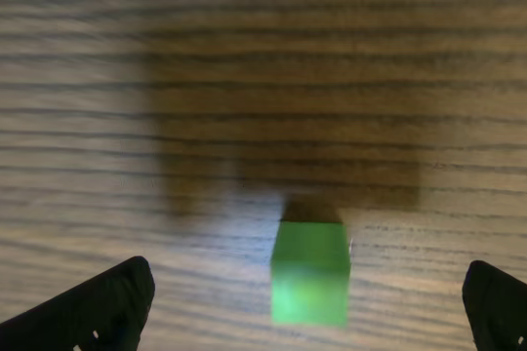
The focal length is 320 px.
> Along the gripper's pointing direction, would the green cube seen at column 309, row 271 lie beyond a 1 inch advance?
no
